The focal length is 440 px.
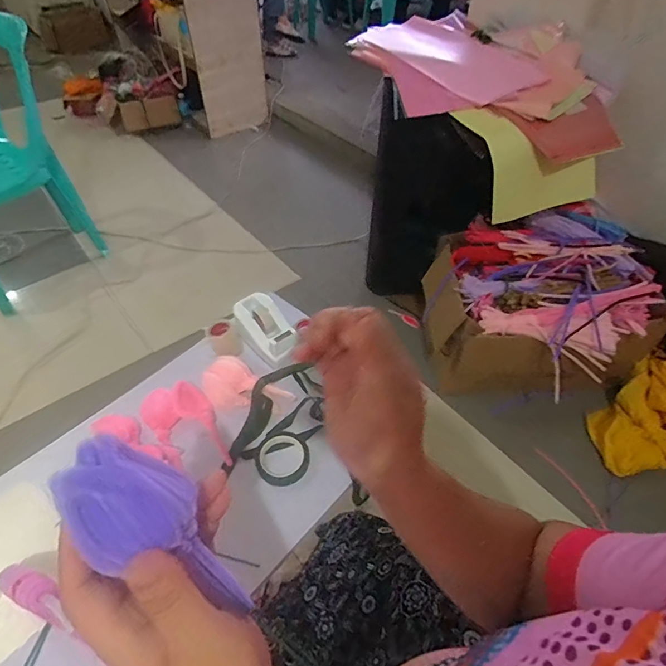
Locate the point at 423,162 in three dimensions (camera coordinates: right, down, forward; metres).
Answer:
(0.246, -0.463, 1.206)

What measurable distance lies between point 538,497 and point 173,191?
1843 mm

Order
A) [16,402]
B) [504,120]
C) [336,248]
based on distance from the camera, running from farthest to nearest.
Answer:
1. [336,248]
2. [16,402]
3. [504,120]

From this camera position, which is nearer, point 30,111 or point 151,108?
point 30,111

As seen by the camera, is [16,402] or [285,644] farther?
[16,402]

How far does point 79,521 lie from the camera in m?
0.20

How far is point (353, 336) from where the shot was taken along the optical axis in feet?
0.89

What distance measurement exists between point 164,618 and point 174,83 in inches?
102.31

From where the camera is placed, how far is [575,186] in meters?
1.03

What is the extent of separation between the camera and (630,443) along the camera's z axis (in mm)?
1115

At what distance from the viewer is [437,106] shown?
3.627 ft

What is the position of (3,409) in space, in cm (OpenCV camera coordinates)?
(-94.5, 22.0, 127.1)

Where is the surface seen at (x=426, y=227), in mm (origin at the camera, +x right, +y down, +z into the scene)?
(295, -332, 1401)

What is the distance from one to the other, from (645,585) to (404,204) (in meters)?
1.25

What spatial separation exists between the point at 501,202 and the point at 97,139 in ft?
5.84

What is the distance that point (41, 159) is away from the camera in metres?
1.37

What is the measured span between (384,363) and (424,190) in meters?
1.12

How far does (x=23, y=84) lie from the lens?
133.3 centimetres

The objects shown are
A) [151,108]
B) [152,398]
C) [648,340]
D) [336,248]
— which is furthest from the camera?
[151,108]

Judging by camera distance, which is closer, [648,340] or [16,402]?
[648,340]

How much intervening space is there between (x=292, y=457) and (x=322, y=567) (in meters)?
0.27

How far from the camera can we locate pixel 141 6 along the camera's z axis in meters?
2.15

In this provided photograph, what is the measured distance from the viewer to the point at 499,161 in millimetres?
1022
